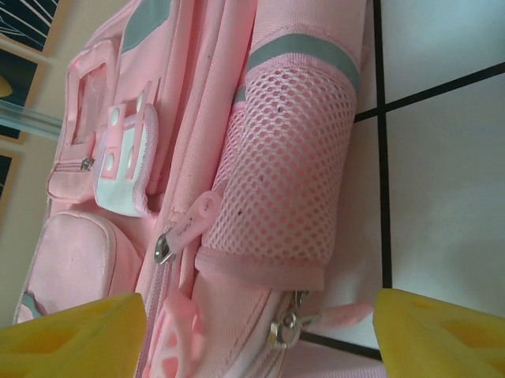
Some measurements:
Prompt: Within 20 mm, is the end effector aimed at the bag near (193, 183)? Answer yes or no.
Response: no

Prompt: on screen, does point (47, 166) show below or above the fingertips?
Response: In the picture, point (47, 166) is above the fingertips.

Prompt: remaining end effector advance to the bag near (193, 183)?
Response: The bag near (193, 183) is 5.1 cm ahead.

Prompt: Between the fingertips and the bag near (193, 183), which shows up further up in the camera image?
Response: The bag near (193, 183) is further up in the camera image.

